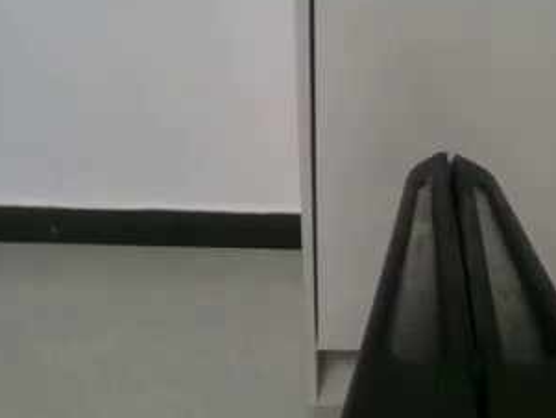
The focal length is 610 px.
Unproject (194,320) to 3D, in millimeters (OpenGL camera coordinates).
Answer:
(-104, -147, -831)

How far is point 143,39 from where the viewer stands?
2.312ft

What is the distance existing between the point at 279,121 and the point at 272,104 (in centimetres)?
2.5

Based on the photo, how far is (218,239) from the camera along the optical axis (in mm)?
895

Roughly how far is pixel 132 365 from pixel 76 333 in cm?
9.1

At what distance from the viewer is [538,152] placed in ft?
1.40

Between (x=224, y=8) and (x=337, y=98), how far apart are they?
1.022ft

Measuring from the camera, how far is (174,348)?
807 mm

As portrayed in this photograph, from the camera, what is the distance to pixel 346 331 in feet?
1.96

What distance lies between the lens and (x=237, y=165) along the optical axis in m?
0.81

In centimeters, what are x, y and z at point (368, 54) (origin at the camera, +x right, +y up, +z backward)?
(5.8, 9.8, -37.9)

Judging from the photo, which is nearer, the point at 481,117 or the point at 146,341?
the point at 481,117

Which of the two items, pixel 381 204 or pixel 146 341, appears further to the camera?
pixel 146 341

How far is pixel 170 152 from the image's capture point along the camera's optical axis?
2.658 feet

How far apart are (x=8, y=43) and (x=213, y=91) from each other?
0.728ft

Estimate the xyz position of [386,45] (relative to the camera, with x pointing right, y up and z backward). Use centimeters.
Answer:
(6.9, 10.4, -37.4)

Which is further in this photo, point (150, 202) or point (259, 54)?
point (150, 202)

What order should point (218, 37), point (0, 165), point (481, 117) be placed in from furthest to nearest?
point (0, 165)
point (218, 37)
point (481, 117)

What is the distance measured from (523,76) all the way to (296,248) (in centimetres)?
55.0

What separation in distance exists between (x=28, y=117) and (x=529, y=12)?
63.4 cm

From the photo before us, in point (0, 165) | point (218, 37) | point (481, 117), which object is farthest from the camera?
point (0, 165)

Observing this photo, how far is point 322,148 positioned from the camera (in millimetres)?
435

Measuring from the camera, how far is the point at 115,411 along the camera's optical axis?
75.9cm
